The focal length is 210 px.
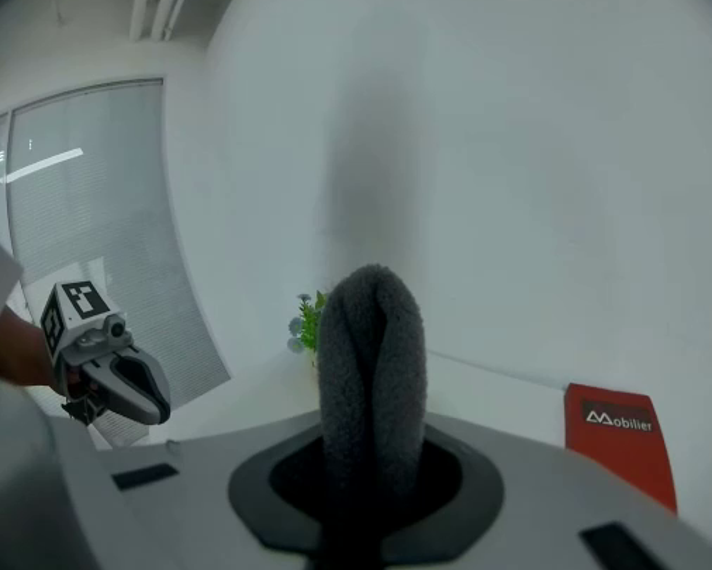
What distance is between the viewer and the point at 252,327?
102.3cm

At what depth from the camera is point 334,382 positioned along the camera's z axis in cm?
6.7

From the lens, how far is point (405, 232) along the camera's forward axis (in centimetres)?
43.6

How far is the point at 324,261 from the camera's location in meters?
0.628

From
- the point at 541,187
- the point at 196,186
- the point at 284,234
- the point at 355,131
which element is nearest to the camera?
the point at 541,187

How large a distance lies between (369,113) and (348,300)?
50.0 centimetres

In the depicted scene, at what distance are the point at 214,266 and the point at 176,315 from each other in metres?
0.478

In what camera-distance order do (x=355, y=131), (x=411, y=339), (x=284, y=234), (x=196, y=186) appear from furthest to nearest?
(x=196, y=186)
(x=284, y=234)
(x=355, y=131)
(x=411, y=339)

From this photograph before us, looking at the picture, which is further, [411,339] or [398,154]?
[398,154]

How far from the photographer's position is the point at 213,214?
38.38 inches

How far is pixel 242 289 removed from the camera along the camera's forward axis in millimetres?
970

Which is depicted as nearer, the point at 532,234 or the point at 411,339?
the point at 411,339

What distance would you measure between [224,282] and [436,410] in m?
1.176

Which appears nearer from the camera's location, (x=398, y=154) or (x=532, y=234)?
(x=532, y=234)

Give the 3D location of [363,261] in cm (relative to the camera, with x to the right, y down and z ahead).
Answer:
(1.9, -6.1, 53.8)

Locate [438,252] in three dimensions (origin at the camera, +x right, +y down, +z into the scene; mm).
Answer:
(160, -65, 397)

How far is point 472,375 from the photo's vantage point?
36.8 centimetres

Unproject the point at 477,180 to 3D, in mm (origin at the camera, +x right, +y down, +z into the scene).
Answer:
(198, -177, 305)

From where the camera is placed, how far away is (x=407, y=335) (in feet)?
0.220

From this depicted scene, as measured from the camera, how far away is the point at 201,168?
37.84 inches

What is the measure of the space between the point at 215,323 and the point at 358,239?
1.270 meters

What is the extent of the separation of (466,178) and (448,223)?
0.086 meters

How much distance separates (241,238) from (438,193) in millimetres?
810
